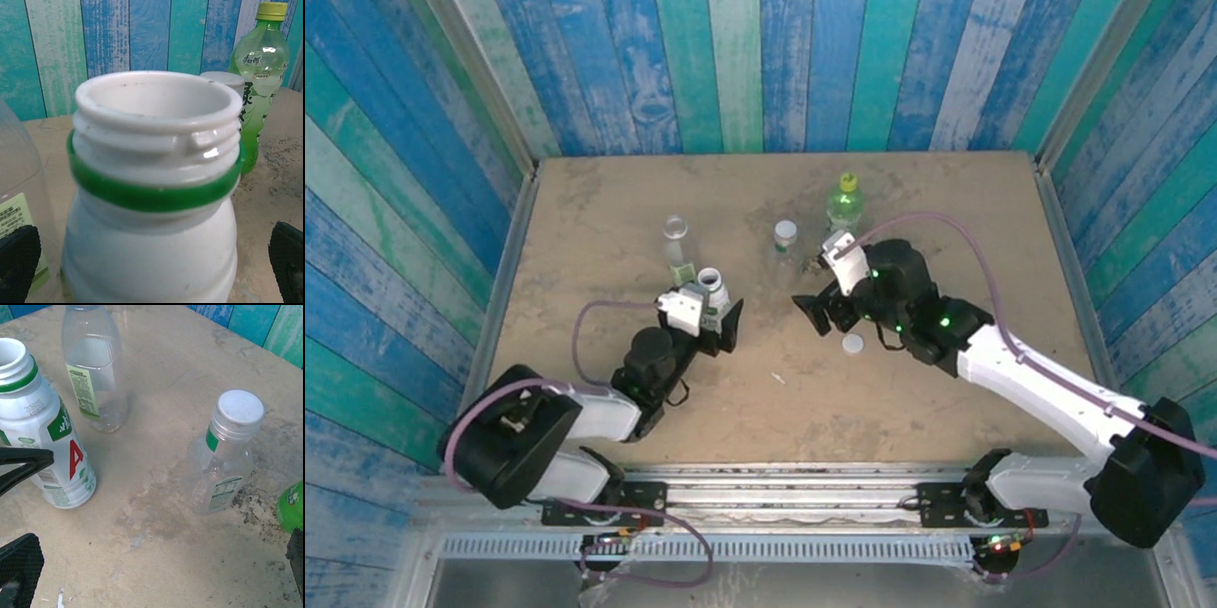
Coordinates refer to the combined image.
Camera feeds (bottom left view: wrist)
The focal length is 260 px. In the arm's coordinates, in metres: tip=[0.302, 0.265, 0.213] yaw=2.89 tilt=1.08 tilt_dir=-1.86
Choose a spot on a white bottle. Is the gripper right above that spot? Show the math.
White bottle: at (34, 438)
Where the gripper would land: (154, 600)
Offset right in the image ≈ -0.101 m
Offset up in the image ≈ 0.102 m
Image right, in the arm's axes = (cos(yaw), sin(yaw)) = (cos(2.89), sin(2.89)) = (-0.969, 0.249)
Image up, in the arm's axes = (-sin(yaw), cos(yaw)) = (-0.249, -0.969)
Move = offset right · image right + offset up · image up = -0.101 · (-0.969, 0.249) + 0.102 · (-0.249, -0.969) = (0.072, -0.124) m
Target = tip + move = (0.302, 0.265) + (0.072, -0.124) = (0.374, 0.141) m
Distance to move = √(0.072² + (-0.124)²) = 0.143 m
Lined up (within 0.02 m)? 0.143 ≥ 0.02, so no
